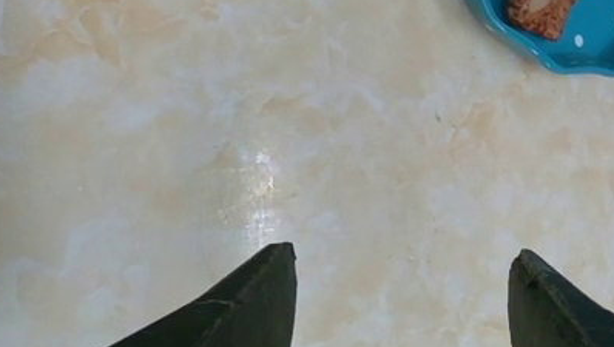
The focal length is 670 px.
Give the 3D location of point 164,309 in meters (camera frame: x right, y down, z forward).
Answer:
(-0.056, 0.054, 0.276)

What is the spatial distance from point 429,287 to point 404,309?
0.058 ft

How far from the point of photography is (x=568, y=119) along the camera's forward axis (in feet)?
1.245

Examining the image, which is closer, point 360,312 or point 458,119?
point 360,312

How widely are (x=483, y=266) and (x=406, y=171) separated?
0.071 meters

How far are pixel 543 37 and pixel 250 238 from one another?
0.193m

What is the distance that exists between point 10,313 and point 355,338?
14.5 centimetres

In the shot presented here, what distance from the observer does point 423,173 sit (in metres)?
0.333

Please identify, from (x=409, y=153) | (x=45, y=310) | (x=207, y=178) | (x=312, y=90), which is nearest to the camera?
(x=45, y=310)

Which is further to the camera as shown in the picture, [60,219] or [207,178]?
[207,178]

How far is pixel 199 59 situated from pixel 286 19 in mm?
44

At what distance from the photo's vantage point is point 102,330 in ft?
0.870

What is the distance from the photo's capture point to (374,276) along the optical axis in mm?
319

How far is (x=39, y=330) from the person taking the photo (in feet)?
0.839

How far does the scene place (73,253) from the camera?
26.1cm

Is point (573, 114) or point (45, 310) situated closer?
point (45, 310)

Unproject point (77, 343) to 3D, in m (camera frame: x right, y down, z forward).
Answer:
(-0.084, 0.064, 0.262)

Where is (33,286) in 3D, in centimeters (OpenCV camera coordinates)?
(-9.8, 4.1, 25.5)

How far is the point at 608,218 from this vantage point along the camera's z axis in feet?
1.297

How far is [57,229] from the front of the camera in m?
0.259

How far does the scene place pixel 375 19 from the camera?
1.053 feet

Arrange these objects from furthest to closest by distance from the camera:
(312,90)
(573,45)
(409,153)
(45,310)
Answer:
(573,45)
(409,153)
(312,90)
(45,310)

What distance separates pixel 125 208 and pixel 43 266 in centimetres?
3.5
